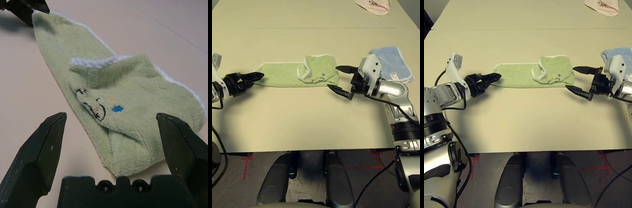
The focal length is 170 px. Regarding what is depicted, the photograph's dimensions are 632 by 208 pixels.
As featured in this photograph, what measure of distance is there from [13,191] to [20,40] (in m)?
0.294

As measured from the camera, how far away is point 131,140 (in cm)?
17.1

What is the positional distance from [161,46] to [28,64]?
0.978ft

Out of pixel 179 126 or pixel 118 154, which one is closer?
pixel 179 126

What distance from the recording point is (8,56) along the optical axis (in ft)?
0.831

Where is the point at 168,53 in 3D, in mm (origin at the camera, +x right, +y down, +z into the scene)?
(142, -110, 385)

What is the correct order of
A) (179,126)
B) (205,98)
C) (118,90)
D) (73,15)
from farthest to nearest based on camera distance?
(73,15) → (205,98) → (118,90) → (179,126)

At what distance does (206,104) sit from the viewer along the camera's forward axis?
29.0 cm

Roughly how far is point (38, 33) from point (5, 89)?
0.151 meters

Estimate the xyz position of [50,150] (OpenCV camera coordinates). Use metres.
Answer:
(-0.029, 0.025, 0.090)

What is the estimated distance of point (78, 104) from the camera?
0.214 m

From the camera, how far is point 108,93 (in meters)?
0.213

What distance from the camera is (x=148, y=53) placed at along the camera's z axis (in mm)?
364

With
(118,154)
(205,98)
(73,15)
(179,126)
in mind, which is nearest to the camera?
(179,126)

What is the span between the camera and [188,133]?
0.092 metres

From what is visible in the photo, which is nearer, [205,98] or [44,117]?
[44,117]

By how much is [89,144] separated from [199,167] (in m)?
0.125

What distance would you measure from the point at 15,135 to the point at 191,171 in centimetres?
16.1

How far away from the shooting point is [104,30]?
0.392 meters

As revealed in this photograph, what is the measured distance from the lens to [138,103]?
202 mm

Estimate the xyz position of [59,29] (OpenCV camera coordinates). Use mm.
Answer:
(-87, -146, 330)

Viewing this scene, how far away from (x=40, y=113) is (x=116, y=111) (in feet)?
0.292

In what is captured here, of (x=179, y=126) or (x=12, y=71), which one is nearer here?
(x=179, y=126)
